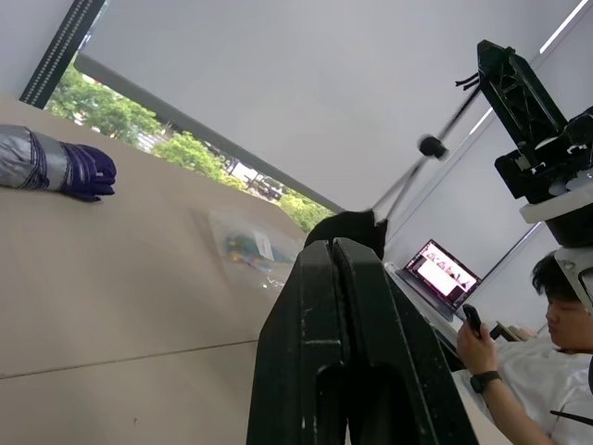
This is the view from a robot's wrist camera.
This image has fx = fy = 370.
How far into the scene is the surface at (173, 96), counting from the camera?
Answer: 74.3 cm.
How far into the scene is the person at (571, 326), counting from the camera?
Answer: 91.2 cm.
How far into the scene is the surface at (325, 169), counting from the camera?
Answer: 111.2 cm.
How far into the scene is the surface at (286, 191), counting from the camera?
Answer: 113.5 cm.
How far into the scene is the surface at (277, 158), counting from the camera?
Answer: 98.3 cm.
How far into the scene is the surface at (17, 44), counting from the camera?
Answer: 50.7 cm.
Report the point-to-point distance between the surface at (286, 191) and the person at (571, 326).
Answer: 83.8 cm.
